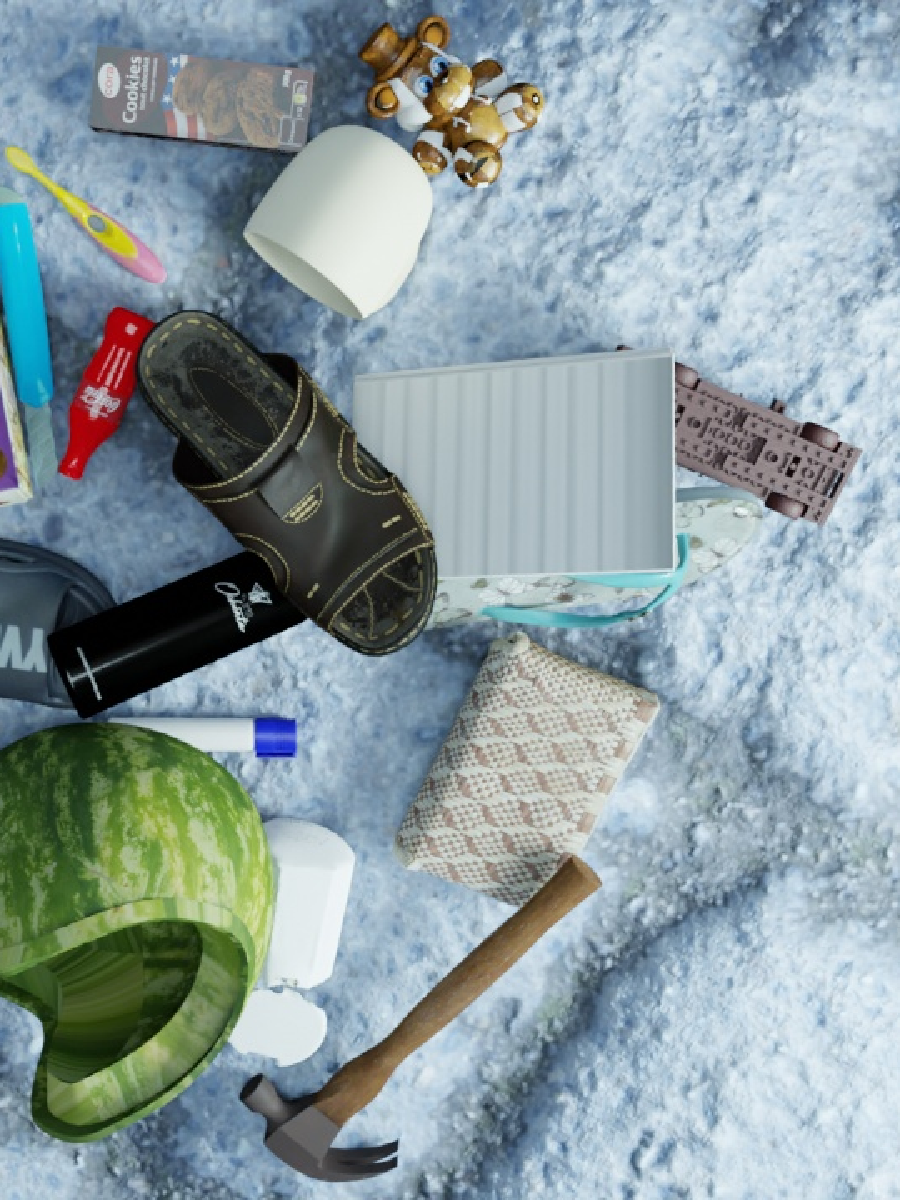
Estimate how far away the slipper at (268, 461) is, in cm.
97.8
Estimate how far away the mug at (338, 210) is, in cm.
98.5
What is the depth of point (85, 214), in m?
1.019
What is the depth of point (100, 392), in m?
1.019
